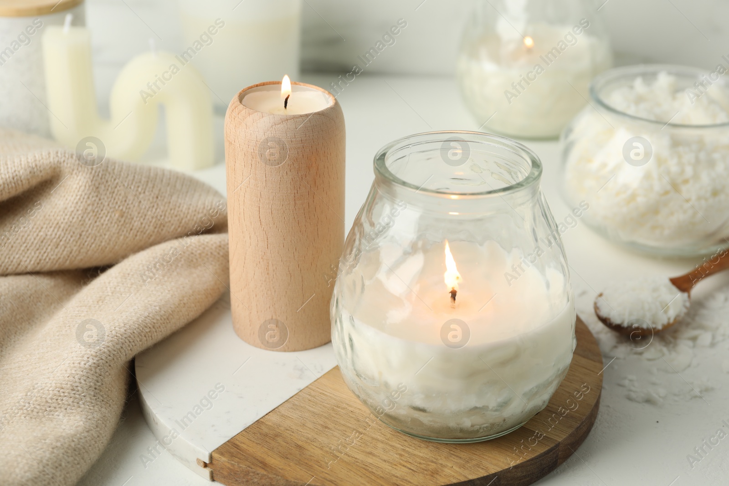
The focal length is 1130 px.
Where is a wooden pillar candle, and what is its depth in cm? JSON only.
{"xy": [284, 212], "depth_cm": 47.3}
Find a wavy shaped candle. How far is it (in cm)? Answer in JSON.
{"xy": [127, 101], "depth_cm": 65.3}
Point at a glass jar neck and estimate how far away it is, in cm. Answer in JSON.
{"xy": [459, 172], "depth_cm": 46.6}
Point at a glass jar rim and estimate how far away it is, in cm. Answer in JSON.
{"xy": [461, 132], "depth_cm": 45.7}
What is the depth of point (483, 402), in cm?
42.2
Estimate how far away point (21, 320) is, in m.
0.491
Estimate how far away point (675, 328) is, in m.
0.534
